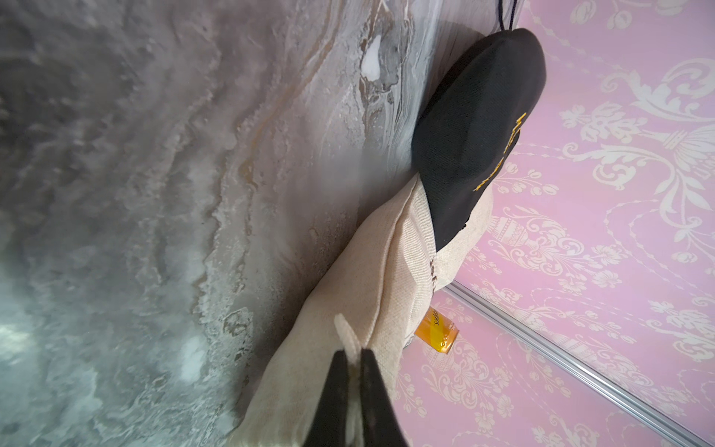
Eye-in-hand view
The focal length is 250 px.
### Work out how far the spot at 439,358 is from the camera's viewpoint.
75.9 cm

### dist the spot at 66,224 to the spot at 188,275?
4.4 cm

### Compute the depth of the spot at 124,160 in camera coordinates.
7.4 cm

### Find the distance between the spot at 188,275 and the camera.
10.8 cm

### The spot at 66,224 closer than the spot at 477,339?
yes

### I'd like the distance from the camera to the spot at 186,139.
8.5 cm

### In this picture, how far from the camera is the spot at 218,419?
17.2 cm

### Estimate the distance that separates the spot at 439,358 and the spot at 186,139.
85.3 cm

